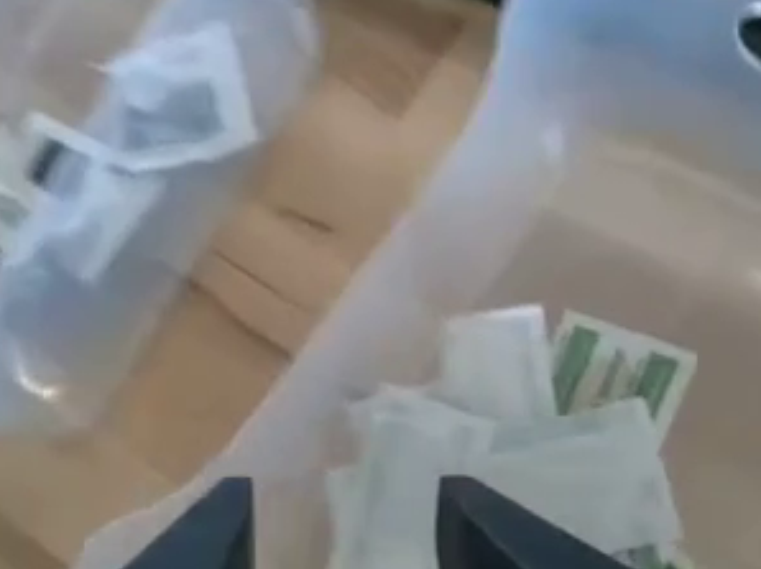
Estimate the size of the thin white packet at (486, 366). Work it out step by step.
True span ≈ 2.9 cm
Edge pixels: (441, 371), (550, 360)
Apparent span = sqrt((550 - 441)^2 + (371 - 360)^2) = 110 px
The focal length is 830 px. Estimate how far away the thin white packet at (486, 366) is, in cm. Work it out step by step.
Depth = focal length * true span / apparent span = 830 * 2.9 / 110 = 21.9 cm
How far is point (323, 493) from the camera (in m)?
0.244
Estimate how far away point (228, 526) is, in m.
0.089
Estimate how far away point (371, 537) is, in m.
0.229
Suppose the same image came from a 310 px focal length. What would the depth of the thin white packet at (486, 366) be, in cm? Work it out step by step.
Depth = focal length * true span / apparent span = 310 * 2.9 / 110 = 8.2 cm
